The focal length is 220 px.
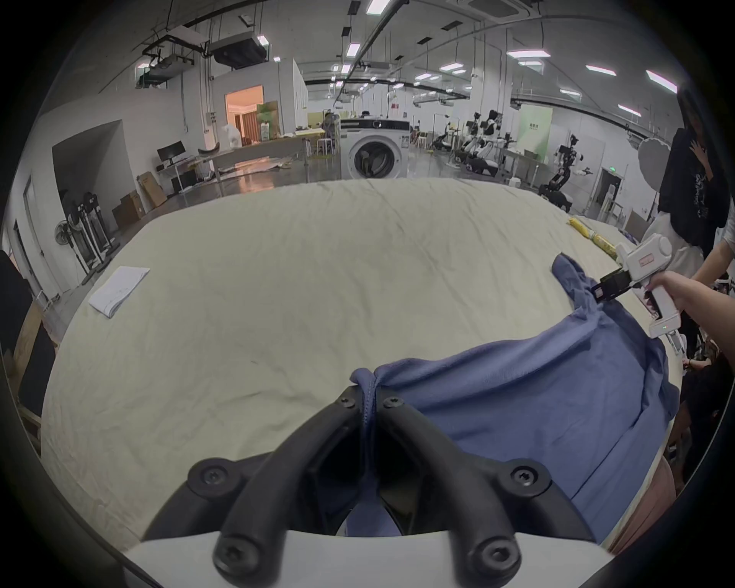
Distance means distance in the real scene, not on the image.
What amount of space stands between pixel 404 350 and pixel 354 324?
67mm

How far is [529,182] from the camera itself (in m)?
3.88

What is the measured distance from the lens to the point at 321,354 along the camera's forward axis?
226 millimetres

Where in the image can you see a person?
(694, 191)

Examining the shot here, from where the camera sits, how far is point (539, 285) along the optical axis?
319 mm

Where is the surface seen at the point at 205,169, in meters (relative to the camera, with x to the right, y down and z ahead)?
(-4.246, -3.284, 3.982)

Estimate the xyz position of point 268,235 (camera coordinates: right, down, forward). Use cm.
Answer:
(-21.1, -12.5, 41.7)

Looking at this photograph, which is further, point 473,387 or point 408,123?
point 408,123

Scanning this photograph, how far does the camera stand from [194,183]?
3727 mm

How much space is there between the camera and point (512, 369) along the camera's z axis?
0.14 meters

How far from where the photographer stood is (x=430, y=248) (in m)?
0.39

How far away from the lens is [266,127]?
1.09 metres

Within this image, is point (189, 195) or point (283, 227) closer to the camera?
point (283, 227)

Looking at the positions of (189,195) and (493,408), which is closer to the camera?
(493,408)

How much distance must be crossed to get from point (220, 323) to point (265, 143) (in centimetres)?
145.8

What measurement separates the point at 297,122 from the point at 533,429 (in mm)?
6975

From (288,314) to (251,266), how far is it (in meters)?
0.14

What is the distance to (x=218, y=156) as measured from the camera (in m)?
1.06
